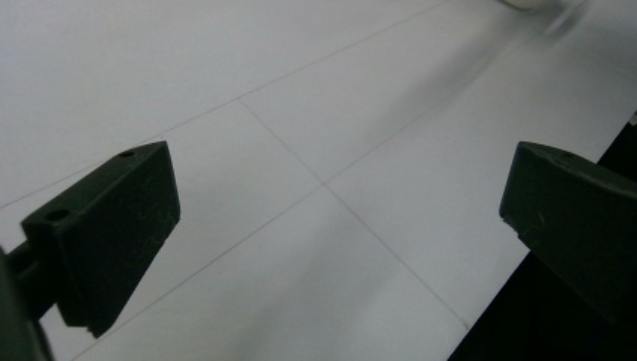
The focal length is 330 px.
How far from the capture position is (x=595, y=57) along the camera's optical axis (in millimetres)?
314

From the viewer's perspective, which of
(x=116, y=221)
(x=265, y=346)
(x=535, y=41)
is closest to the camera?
(x=116, y=221)

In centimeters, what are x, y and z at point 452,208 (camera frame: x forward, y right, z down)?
(20.0, 8.2, 1.7)

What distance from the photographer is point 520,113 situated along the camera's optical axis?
25.7 cm

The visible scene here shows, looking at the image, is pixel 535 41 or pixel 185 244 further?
pixel 535 41

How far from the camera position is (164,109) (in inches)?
8.68

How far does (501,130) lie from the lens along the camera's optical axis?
0.244 m

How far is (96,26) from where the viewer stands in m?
0.263

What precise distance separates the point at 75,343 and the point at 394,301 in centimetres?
14.6

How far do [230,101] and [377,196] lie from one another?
0.402ft

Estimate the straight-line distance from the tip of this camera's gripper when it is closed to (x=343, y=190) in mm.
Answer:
92

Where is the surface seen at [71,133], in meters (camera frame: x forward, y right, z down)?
(0.201, -0.154, -0.030)

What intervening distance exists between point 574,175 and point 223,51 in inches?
10.05

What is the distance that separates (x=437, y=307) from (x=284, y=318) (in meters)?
0.077

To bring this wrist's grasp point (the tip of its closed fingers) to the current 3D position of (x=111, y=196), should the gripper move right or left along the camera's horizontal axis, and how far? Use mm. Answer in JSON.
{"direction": "left", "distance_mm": 46}

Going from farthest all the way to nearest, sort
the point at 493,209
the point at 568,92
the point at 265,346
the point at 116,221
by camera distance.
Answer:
the point at 568,92, the point at 493,209, the point at 265,346, the point at 116,221

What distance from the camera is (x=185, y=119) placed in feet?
0.712

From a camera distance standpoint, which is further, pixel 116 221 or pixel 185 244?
pixel 185 244

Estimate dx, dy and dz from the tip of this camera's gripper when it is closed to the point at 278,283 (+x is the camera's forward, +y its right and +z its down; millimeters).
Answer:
(56, -25, 56)

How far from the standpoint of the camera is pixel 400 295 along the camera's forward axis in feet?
0.546

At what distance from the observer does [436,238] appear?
0.187 meters

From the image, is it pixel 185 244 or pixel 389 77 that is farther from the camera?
pixel 389 77

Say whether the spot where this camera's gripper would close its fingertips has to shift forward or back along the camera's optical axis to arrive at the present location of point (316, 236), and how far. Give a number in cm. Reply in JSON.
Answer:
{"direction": "forward", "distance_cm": 7.2}

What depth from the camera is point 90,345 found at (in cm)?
14.0

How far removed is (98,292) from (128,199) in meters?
0.019

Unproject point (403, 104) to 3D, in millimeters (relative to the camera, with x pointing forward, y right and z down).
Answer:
(248, 64, -58)

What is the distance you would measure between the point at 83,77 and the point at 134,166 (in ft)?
0.698
